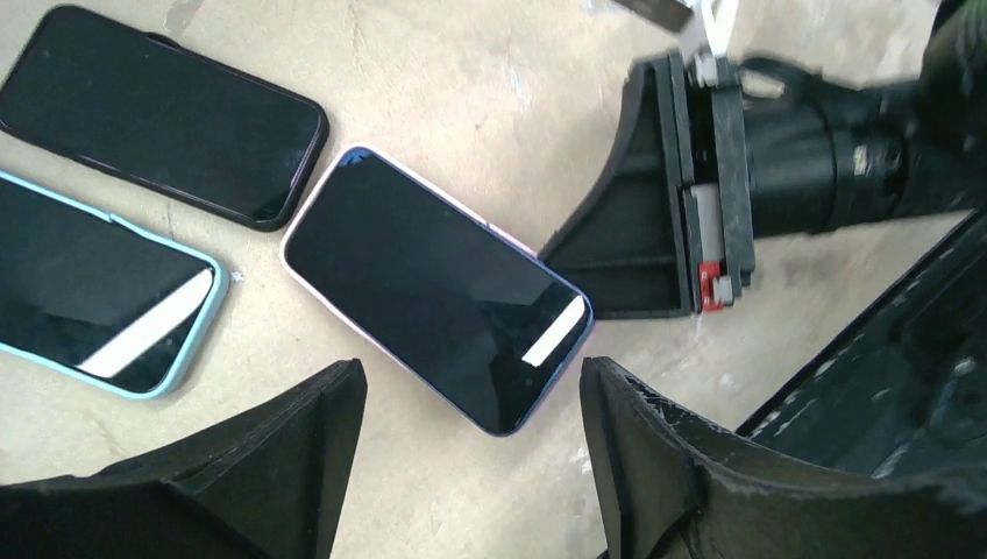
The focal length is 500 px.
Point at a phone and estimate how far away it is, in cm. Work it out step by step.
Pixel: (114, 98)
Opposite edges: (136, 183), (188, 51)
Size in the image = sqrt((188 - 136)**2 + (183 - 51)**2) = 142 px
True size ~ 7.4 cm
Depth = focal length * true size / size in the image = 500 * 7.4 / 142 = 26.1 cm
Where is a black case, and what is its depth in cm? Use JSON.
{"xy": [265, 226], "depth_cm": 25.4}
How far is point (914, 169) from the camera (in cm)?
17.6
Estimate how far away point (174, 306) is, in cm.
24.0
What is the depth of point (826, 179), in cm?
18.2
